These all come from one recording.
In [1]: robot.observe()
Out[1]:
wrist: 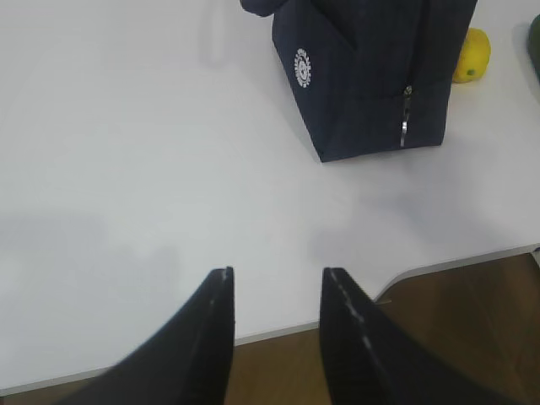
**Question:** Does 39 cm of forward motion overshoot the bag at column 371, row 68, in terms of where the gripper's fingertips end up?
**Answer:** yes

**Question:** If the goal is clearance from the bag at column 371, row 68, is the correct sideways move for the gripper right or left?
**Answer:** left

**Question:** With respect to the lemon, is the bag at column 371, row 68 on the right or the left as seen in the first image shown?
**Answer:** left

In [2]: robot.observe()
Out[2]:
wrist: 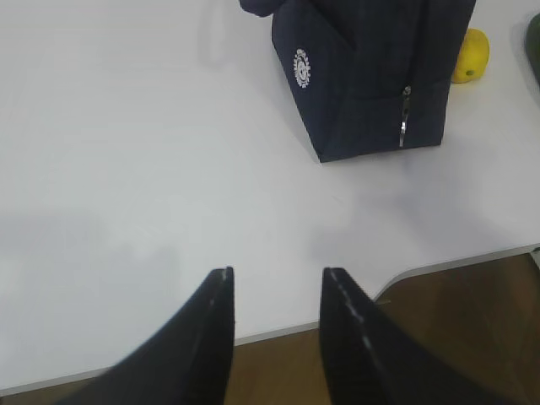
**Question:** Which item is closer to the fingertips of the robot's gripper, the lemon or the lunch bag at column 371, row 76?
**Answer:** the lunch bag

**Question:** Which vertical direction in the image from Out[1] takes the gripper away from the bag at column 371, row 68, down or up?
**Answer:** down

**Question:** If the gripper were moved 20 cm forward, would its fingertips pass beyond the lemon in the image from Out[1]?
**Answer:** no

